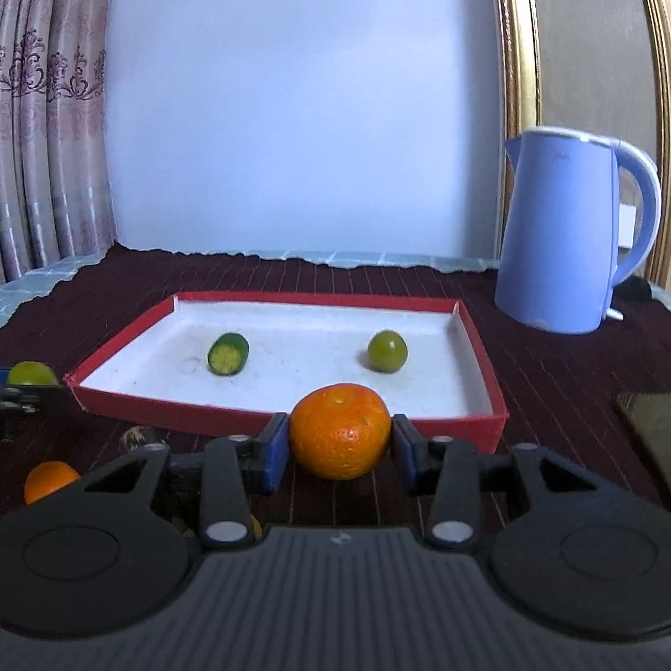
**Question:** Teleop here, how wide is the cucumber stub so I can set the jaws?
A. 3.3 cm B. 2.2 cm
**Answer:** A. 3.3 cm

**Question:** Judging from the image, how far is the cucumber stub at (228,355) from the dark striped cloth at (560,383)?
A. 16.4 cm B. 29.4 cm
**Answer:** B. 29.4 cm

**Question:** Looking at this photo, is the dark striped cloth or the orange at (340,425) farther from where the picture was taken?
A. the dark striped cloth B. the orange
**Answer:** A. the dark striped cloth

